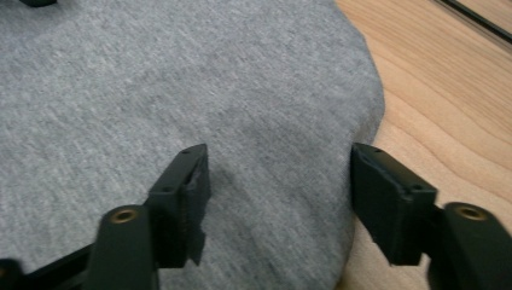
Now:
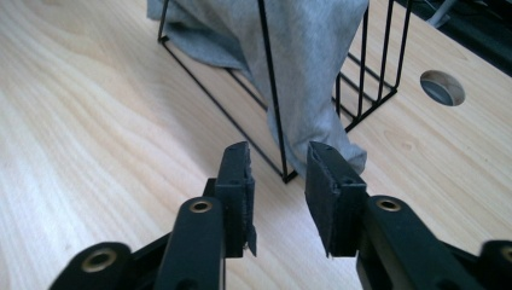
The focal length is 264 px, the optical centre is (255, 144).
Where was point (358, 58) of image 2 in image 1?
out of view
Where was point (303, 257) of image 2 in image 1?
out of view
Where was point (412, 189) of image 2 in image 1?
out of view
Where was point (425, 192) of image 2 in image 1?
out of view
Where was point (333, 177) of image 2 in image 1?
on the gripper
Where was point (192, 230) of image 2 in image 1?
on the gripper
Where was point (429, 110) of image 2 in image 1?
out of view
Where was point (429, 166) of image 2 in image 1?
out of view
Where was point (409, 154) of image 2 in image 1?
out of view
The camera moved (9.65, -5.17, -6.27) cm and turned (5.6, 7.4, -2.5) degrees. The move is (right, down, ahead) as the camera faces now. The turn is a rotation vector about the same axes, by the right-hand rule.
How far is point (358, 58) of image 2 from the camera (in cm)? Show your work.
Same point in image 1: out of view, so can't triangulate
Depth by eye ≈ 29.2 cm
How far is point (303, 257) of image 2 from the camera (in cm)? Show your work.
Same point in image 1: out of view, so can't triangulate
Depth by eye ≈ 18.7 cm
